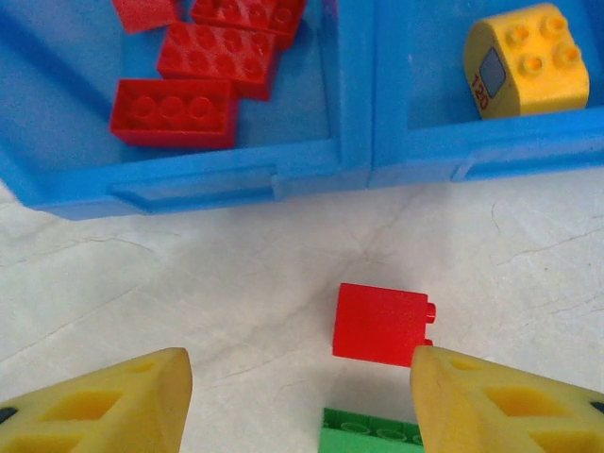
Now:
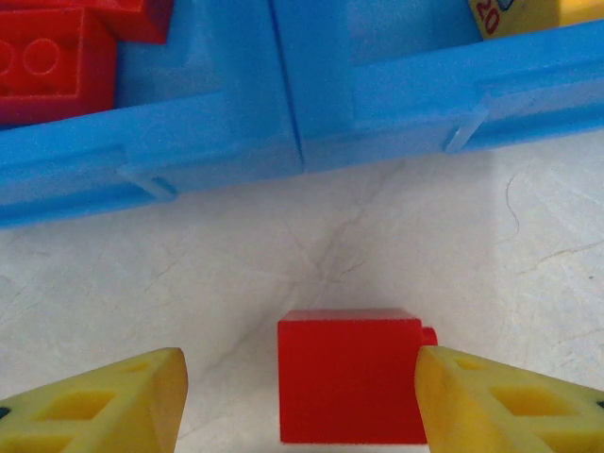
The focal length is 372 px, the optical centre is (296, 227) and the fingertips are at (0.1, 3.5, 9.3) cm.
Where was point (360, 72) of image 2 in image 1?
[409, 133]
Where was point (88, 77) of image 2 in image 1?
[228, 122]
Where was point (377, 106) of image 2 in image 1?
[417, 152]
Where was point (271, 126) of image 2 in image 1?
[361, 159]
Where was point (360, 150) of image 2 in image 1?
[402, 176]
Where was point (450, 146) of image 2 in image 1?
[455, 177]
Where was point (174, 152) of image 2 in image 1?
[303, 169]
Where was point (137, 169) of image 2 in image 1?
[281, 178]
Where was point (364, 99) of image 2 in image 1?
[411, 148]
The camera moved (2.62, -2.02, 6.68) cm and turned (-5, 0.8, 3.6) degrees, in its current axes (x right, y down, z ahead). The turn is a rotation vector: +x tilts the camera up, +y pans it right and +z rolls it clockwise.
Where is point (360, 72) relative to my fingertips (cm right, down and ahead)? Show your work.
Same point in image 1: (409, 133)
Lens distortion: small
Without the rotation = (409, 133) rotated by (5, -0.8, -3.6) degrees = (399, 91)
Disparity in x = 399 - 360 = 39 px
Pixels from centre = 399 - 296 = 103 px
Depth = (focal length × move right - pixels from centre × move ahead) / disparity = (372 × 2.62 - 103 × 6.68) / 39 = (974.64 - 688.04) / 39 = 286.6 / 39 = 7.3 cm
Right of the camera = (x - centre x) × depth / focal length = (360 - 296) × 7.3 / 372 = 1.3 cm
Down from the camera = (y - centre y) × depth / focal length = (72 - 227) × 7.3 / 372 = -3.0 cm
Offset = (right, down, depth) - fingertips = (1.3, -3.0, 7.3) - (0.1, 3.5, 9.3) = (1.2, -6.5, -2.0) cm
If I closed now, would that point be between the fingertips? no
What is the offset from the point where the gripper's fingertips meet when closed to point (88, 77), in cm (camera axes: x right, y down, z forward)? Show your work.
Same point in image 1: (228, 122)
Lens distortion: small
Without the rotation = (228, 122) rotated by (5, -0.8, -3.6) degrees = (213, 90)
Disparity in x = 213 - 88 = 125 px
Pixels from centre = 213 - 296 = -83 px
Depth = (focal length × move right - pixels from centre × move ahead) / disparity = (372 × 2.62 - (-83) × 6.68) / 125 = (974.64 - (-554.44)) / 125 = 1529.08 / 125 = 12.2 cm
Right of the camera = (x - centre x) × depth / focal length = (88 - 296) × 12.2 / 372 = -6.8 cm
Down from the camera = (y - centre y) × depth / focal length = (77 - 227) × 12.2 / 372 = -4.9 cm
Offset = (right, down, depth) - fingertips = (-6.8, -4.9, 12.2) - (0.1, 3.5, 9.3) = (-6.9, -8.4, 2.9) cm
If I closed now, would that point be between the fingertips? no
